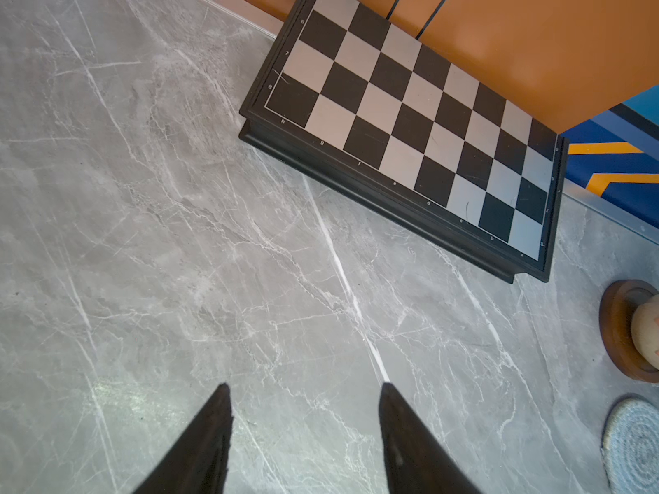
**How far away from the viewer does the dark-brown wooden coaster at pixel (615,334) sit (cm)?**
About 34.2 cm.

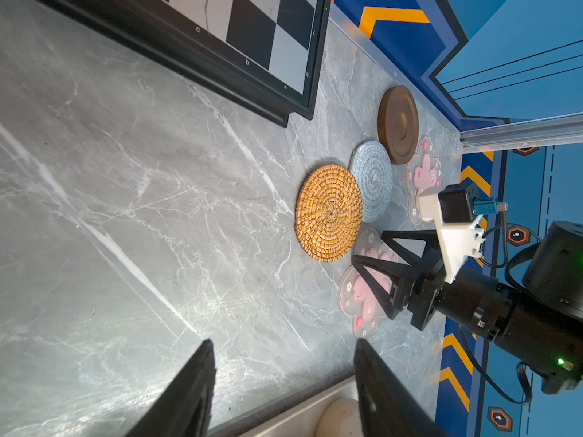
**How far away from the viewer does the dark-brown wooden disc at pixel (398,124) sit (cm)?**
About 37.7 cm.

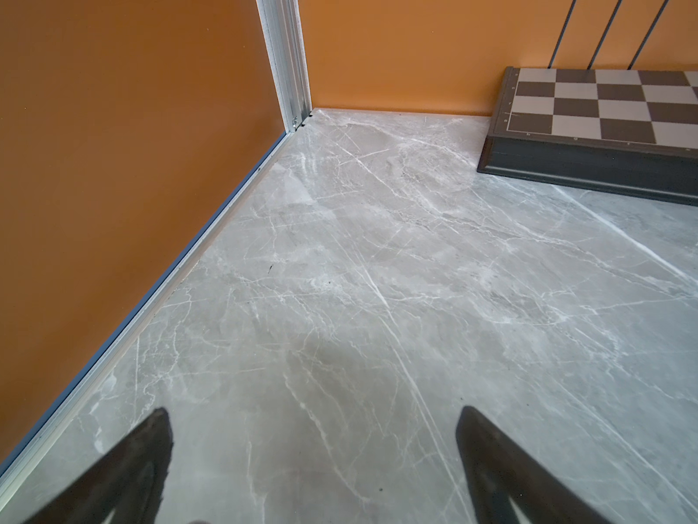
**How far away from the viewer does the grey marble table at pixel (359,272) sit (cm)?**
About 25.7 cm.

